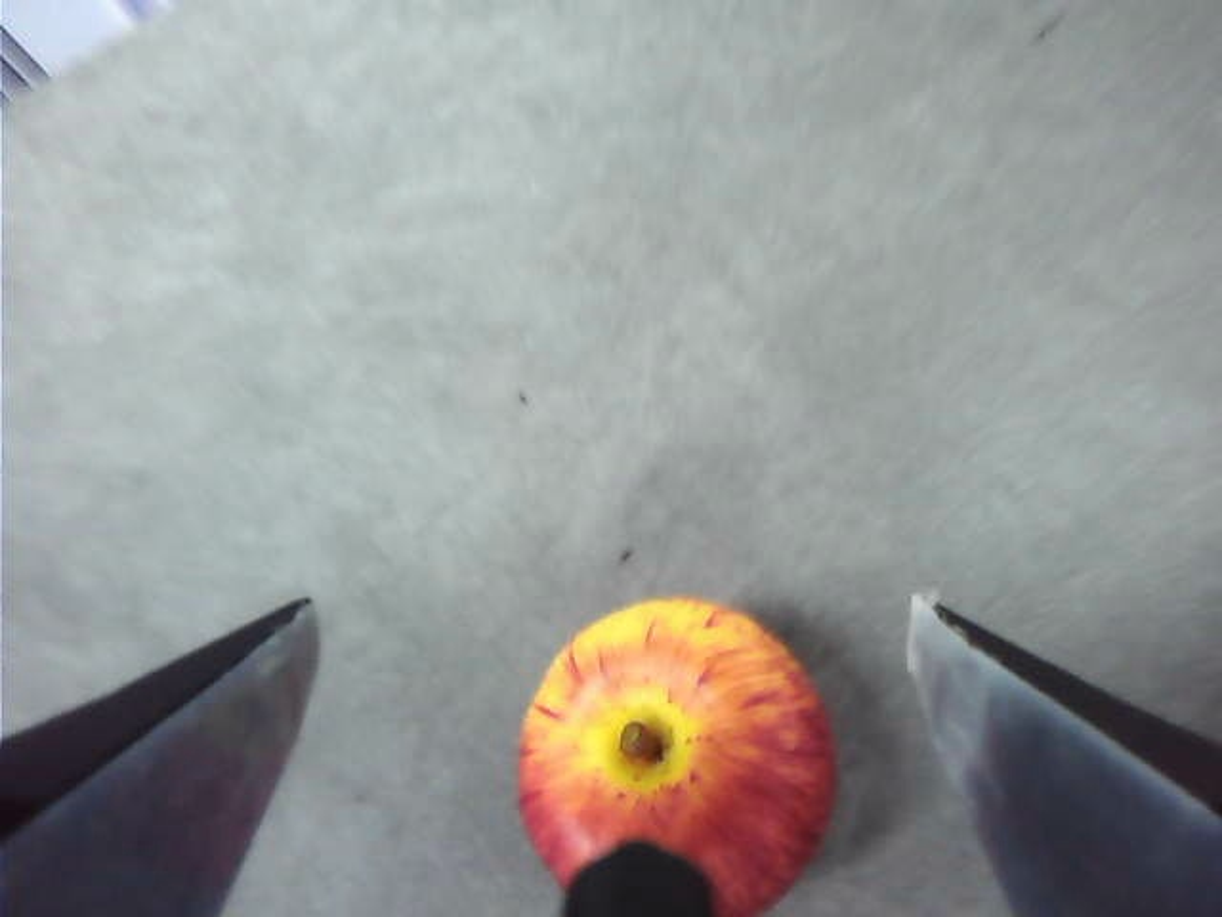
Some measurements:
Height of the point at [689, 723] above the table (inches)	2.5
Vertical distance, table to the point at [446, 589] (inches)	0.0
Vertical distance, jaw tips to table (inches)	4.6
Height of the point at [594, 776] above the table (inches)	2.4
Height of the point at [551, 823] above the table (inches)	2.2
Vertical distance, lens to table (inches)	9.7
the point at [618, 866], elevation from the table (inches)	4.4
